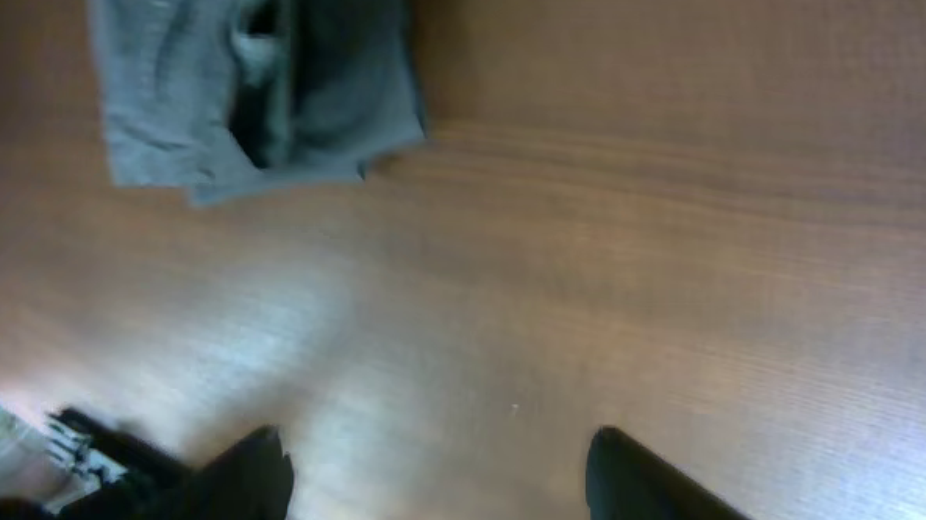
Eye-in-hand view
The remaining forward travel before the fingers are even with the grey cloth at column 258, row 83 is 275 millimeters.
To center on the grey cloth at column 258, row 83, the arm must translate left.
